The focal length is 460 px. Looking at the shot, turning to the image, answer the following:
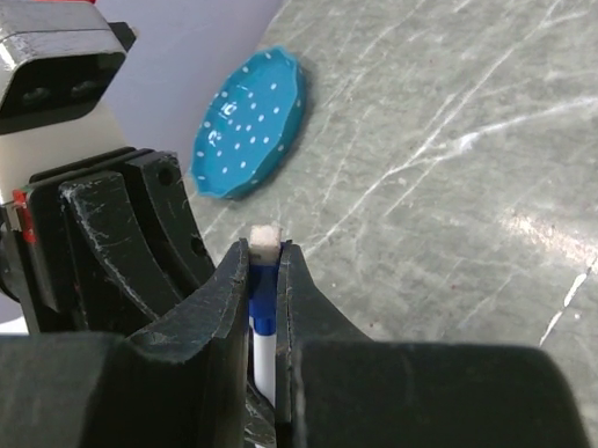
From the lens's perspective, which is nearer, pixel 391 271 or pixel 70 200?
pixel 70 200

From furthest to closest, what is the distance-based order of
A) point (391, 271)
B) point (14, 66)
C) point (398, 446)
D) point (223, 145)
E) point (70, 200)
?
point (223, 145), point (391, 271), point (70, 200), point (14, 66), point (398, 446)

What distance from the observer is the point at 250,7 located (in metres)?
0.625

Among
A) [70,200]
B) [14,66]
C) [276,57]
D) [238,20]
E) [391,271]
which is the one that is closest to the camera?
[14,66]

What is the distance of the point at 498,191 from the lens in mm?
298

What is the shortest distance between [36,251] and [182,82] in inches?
20.15

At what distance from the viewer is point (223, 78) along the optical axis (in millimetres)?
646

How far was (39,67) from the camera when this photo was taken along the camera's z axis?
13.2 centimetres

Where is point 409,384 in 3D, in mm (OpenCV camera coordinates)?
(8, 11, 33)

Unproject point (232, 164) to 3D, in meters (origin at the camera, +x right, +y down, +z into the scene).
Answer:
(-0.080, -0.071, 0.538)

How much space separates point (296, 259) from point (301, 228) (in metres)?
0.297

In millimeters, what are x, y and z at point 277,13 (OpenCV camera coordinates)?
(-30, -292, 613)

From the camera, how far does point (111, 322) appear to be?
179 millimetres

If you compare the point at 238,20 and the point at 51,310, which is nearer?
the point at 51,310

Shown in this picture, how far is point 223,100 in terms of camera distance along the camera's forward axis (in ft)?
1.963

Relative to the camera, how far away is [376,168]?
0.382 meters

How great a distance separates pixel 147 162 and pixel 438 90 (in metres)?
0.265

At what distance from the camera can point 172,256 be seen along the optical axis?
181mm

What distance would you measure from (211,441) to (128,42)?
15.0cm

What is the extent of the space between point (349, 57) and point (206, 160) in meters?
0.228

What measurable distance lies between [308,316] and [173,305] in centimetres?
9.8

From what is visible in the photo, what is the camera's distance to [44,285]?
165 millimetres

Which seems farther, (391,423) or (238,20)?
(238,20)
